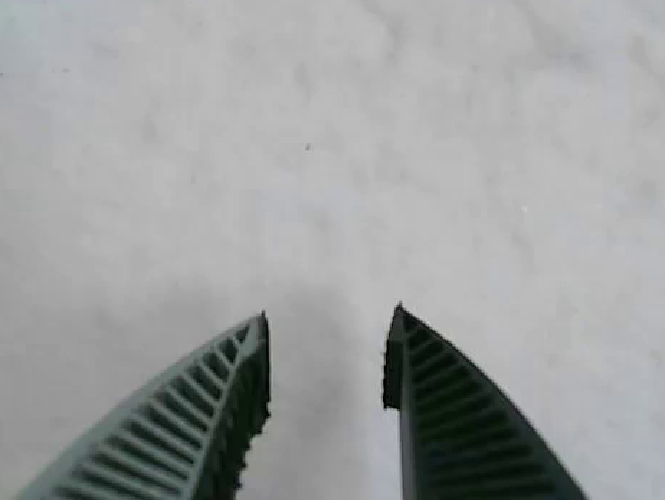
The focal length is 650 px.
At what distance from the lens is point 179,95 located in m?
0.183

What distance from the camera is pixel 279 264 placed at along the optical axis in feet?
0.575

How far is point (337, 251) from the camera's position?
6.89 inches

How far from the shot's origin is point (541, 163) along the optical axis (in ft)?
0.567

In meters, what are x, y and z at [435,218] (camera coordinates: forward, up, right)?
(0.175, 0.009, 0.027)

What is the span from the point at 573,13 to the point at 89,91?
0.452ft

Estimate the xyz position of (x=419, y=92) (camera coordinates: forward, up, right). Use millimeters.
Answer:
(179, 44, 24)

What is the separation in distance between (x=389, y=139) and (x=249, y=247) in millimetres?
49

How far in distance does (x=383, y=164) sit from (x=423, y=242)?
0.024 m

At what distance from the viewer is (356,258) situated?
174 mm

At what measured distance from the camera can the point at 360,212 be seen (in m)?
0.178

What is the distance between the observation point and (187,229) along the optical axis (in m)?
0.178

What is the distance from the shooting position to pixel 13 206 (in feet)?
0.597

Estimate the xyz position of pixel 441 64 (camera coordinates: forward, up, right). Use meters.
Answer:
(0.179, 0.051, 0.030)

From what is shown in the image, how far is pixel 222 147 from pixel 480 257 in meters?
0.077

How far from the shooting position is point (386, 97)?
0.180 metres

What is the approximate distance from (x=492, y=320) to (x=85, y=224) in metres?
0.114

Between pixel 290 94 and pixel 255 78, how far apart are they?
0.011m
